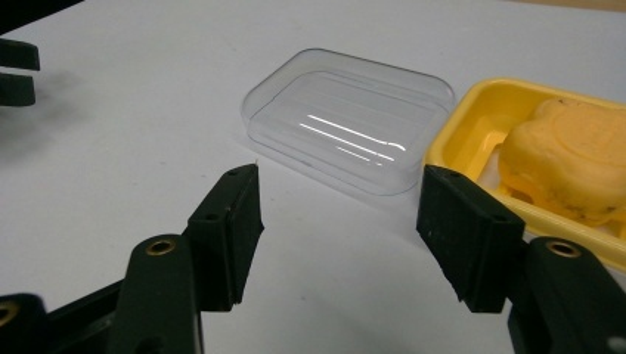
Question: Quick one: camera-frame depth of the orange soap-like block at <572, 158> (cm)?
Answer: 13.0 cm

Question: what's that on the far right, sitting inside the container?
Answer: it's a lumpy orange-yellow block that looks like a bar of soap.

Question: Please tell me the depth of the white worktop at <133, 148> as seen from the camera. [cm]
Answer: 23.9 cm

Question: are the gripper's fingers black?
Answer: yes, the gripper's fingers are black.

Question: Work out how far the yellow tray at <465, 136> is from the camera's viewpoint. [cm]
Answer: 17.8 cm

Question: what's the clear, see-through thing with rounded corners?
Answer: a clear plastic lid or shallow tray

